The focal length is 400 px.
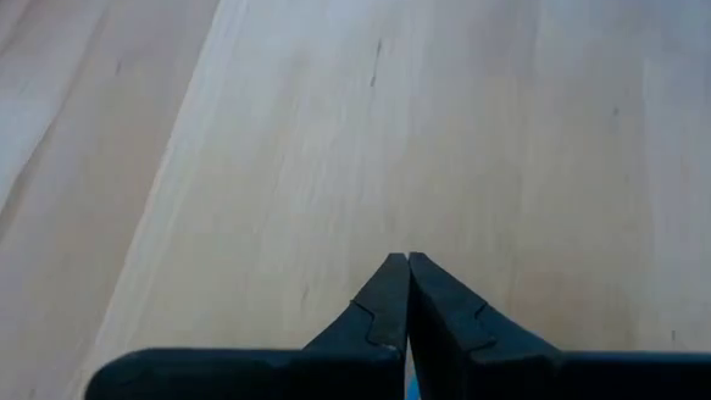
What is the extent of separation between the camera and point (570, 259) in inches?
5.31

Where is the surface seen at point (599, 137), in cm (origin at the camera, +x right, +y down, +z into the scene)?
(9.5, -2.4, 14.9)

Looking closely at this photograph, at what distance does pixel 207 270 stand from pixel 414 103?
0.098 m

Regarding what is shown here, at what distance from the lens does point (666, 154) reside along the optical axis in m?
0.146

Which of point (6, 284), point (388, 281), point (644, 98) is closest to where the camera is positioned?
point (388, 281)

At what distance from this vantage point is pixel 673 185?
0.142m

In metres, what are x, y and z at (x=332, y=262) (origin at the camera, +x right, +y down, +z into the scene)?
(-0.008, 0.022, 0.136)

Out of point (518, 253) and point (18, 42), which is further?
point (18, 42)

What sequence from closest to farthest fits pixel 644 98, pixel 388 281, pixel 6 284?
pixel 388 281 < pixel 6 284 < pixel 644 98

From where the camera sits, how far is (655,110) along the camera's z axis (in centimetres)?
15.2

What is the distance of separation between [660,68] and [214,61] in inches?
7.24

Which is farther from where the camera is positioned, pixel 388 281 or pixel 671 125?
pixel 671 125

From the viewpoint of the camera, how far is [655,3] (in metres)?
0.167

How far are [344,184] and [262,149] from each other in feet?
0.111

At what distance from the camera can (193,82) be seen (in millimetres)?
159

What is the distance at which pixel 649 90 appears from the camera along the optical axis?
0.155m

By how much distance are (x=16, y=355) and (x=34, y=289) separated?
20 mm

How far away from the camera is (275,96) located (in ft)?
0.512

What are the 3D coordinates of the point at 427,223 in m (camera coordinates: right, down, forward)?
(0.026, 0.008, 0.140)

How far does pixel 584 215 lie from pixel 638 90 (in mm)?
61

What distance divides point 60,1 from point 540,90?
0.203 m

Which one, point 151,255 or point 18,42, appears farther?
point 18,42

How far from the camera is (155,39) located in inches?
6.49
